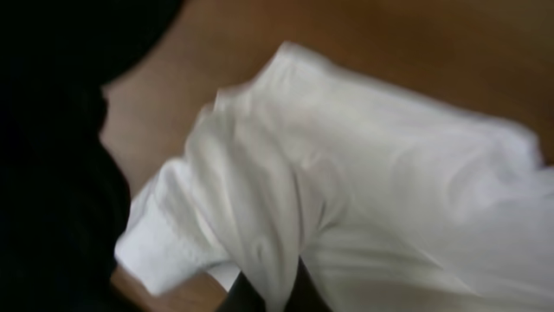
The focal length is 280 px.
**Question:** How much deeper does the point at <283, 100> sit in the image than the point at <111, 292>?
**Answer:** 7.2 centimeters

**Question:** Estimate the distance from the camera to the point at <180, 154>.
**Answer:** 33.4 centimeters

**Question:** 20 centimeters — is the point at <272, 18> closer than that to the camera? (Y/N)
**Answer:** N

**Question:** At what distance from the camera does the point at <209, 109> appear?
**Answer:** 34.8 centimeters

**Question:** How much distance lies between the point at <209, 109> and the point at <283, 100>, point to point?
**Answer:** 9.6 centimeters

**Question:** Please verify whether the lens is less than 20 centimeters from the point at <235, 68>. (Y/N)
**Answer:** N

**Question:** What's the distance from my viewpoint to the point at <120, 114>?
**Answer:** 32.5 centimeters

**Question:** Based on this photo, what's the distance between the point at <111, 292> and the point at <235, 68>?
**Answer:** 29.6 centimeters

